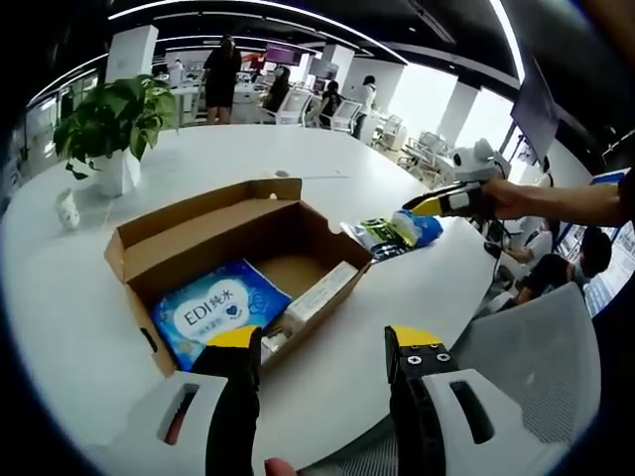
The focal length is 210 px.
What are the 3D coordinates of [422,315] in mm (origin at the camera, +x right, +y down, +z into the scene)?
(181, 150, 343)

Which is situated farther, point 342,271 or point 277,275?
point 277,275

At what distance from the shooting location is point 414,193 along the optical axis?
780 mm

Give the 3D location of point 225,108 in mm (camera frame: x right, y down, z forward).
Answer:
(-1318, -1684, 2159)

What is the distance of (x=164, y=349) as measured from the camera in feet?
0.480

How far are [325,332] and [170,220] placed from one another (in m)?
0.320

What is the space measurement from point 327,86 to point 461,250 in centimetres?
338.8

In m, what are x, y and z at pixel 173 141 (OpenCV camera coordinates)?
(-0.609, -0.379, 0.608)

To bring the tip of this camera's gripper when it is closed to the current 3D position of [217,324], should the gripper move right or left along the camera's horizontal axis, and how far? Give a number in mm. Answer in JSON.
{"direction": "left", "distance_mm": 128}

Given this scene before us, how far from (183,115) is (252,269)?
3.337 meters

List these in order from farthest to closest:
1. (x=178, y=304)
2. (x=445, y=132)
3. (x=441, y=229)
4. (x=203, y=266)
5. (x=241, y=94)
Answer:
(x=445, y=132), (x=241, y=94), (x=441, y=229), (x=203, y=266), (x=178, y=304)

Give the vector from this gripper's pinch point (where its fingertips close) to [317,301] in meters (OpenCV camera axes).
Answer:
(-0.008, 0.028, 0.117)

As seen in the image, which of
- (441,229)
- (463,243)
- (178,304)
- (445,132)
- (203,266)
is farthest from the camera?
(445,132)

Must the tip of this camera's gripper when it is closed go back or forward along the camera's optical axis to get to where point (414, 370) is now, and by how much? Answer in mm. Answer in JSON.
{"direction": "back", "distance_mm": 60}

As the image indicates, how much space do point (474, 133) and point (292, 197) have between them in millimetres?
5132

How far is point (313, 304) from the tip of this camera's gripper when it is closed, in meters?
0.117

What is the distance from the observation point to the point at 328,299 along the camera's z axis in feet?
0.811

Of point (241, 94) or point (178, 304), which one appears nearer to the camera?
point (178, 304)

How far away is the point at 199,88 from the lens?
1901 millimetres

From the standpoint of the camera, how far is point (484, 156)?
0.848 ft

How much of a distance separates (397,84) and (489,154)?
582.4 centimetres

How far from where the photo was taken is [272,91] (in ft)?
7.206

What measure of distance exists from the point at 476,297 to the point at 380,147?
14.777 ft

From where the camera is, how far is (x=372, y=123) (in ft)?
12.483

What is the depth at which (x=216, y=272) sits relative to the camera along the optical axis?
0.265 meters

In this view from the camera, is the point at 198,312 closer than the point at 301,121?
Yes

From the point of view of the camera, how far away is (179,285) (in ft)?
0.723
